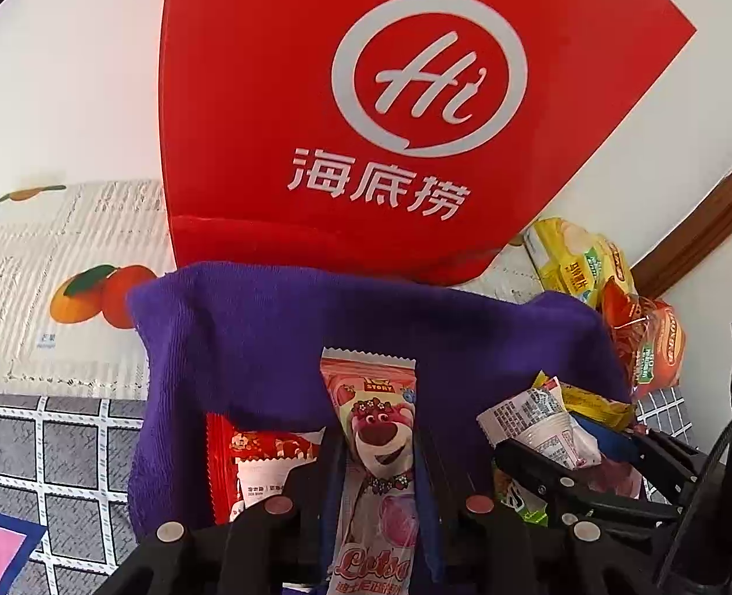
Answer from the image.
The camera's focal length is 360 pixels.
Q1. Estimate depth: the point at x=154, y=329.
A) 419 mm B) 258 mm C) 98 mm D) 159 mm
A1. D

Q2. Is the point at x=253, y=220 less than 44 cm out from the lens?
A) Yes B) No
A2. A

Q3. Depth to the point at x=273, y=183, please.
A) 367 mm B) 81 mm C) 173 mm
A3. C

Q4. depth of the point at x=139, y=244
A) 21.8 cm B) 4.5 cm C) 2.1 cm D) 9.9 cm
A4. A

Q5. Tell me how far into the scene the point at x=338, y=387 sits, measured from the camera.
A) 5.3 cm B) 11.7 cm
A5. B

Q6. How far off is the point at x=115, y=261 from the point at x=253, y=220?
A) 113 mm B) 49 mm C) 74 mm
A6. A

